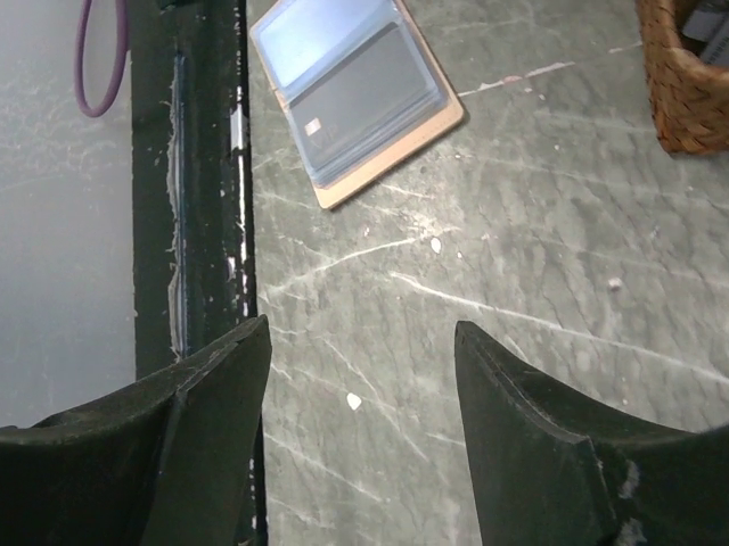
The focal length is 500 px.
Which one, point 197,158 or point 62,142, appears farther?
point 62,142

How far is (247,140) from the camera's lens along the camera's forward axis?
36.0cm

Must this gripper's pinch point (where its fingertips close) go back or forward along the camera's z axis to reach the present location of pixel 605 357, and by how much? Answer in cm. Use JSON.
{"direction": "forward", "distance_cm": 8.5}

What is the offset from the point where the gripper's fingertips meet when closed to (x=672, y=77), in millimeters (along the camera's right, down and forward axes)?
(112, -88, 23)

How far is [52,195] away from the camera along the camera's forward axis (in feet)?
1.551

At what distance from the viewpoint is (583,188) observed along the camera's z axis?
24.5 centimetres

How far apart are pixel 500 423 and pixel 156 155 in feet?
1.260

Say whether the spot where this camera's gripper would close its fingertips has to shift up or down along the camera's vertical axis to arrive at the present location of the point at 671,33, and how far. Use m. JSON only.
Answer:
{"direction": "up", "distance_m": 0.098}

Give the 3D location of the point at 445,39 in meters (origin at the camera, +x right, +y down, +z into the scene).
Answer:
(0.048, -0.138, 0.288)

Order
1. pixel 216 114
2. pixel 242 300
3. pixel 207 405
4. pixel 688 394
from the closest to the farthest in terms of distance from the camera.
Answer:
pixel 207 405 < pixel 688 394 < pixel 242 300 < pixel 216 114

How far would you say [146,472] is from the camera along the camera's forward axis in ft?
0.240

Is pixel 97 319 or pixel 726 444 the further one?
pixel 97 319

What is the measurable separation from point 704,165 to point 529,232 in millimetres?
83

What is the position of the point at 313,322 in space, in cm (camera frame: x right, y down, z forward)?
(-3.3, 3.2, 32.0)

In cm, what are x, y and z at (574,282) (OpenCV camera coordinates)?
(10.5, 0.5, 24.4)

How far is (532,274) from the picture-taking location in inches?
10.01

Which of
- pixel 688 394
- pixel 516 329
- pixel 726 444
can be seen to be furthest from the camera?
pixel 516 329

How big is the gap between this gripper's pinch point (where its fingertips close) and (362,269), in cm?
15.6

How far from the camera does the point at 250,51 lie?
1.203ft

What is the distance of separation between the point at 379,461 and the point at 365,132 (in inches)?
7.65

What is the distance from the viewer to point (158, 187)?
15.60 inches

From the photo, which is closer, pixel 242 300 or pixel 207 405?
pixel 207 405

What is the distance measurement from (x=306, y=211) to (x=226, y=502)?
9.35 inches

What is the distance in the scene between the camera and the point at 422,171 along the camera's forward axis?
0.950 feet

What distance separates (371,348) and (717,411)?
17.4 cm

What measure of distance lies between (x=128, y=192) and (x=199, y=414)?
374 mm

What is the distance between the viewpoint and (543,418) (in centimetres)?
7.6
